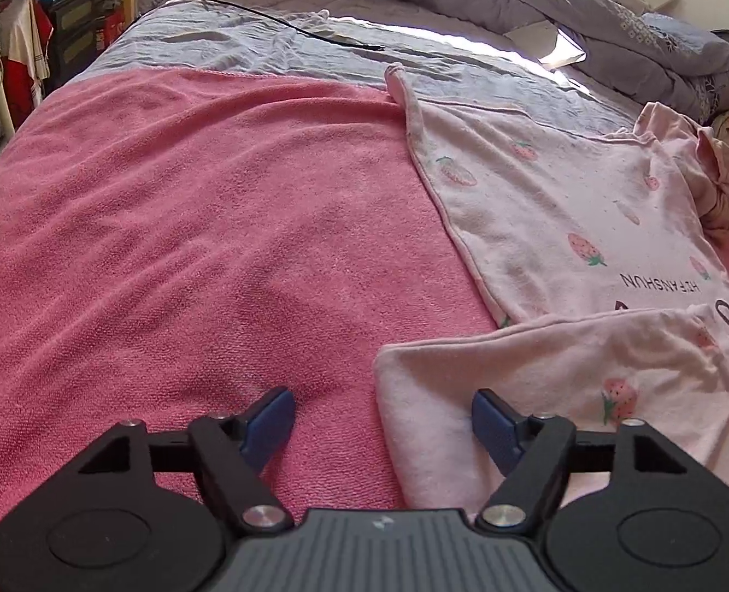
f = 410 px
Which is further off, the spot at pixel (546, 202) or the spot at pixel (42, 280)?
Answer: The spot at pixel (546, 202).
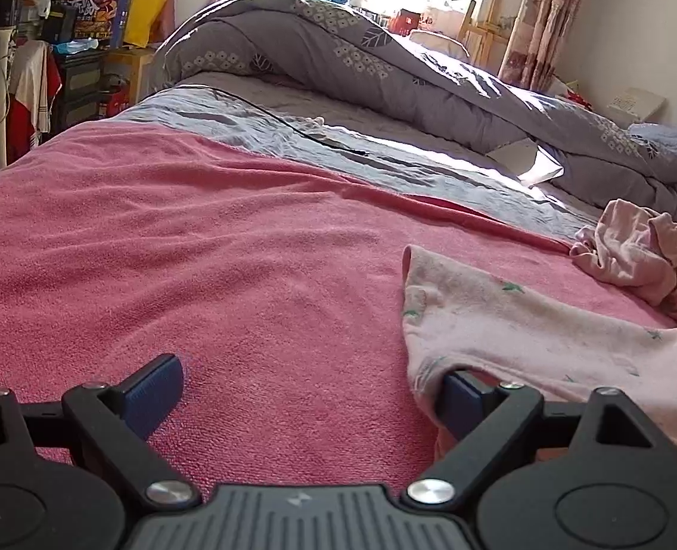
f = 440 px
Which is further off, the spot at pixel (172, 342) or the spot at pixel (192, 114)?
Answer: The spot at pixel (192, 114).
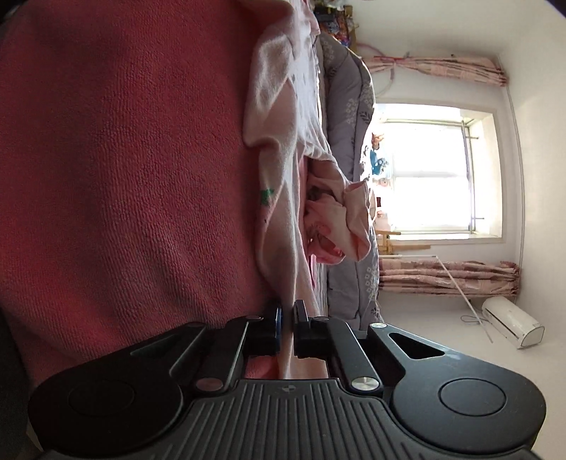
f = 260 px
Which is further off, the spot at pixel (420, 161) or the spot at pixel (500, 211)?
Answer: The spot at pixel (420, 161).
